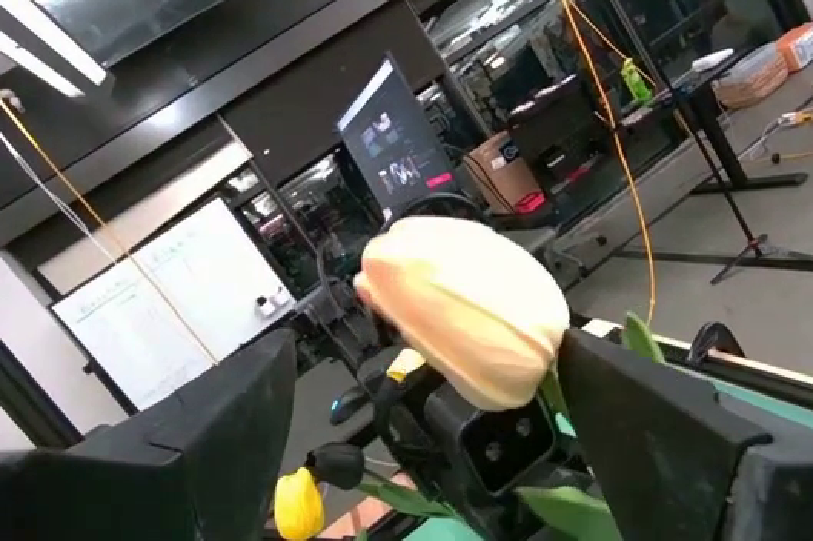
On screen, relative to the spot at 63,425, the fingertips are higher.
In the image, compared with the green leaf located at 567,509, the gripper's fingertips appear higher.
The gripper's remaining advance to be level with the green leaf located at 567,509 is 0.06 m.
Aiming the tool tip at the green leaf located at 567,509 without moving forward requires 0.06 m right and 0.11 m down.
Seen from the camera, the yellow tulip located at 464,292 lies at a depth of 0.10 m.
